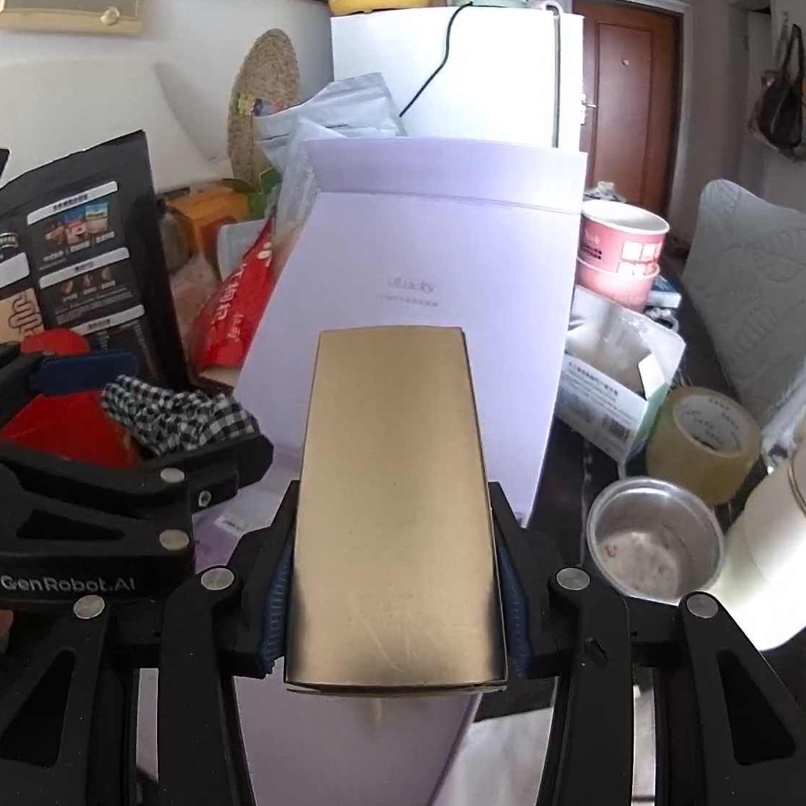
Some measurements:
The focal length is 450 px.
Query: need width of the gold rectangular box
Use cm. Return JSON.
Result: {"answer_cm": 4.4}
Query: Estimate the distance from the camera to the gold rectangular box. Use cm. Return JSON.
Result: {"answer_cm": 8.8}
